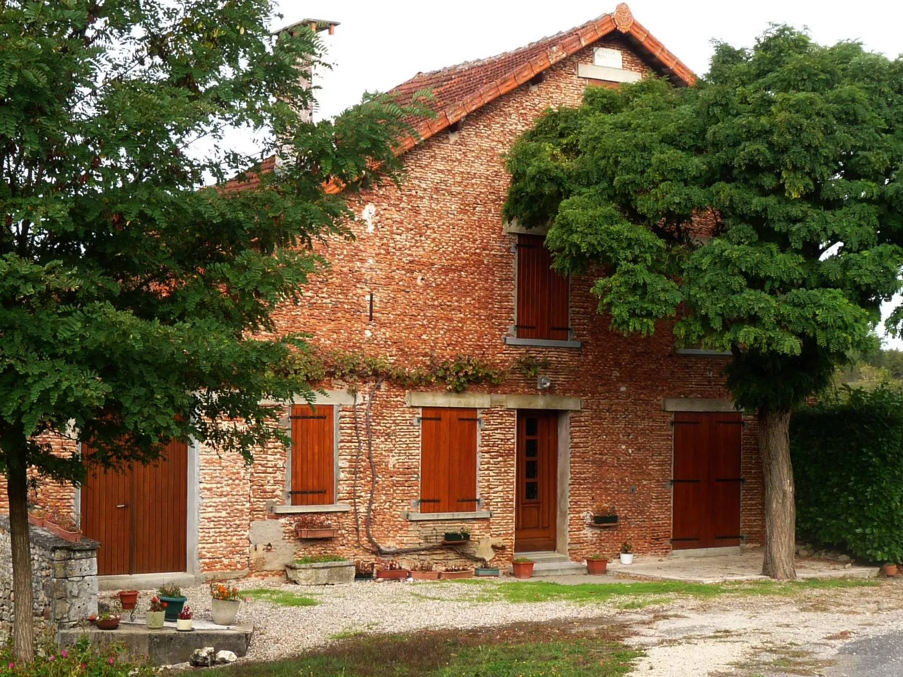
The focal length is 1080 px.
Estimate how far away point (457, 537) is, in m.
15.164
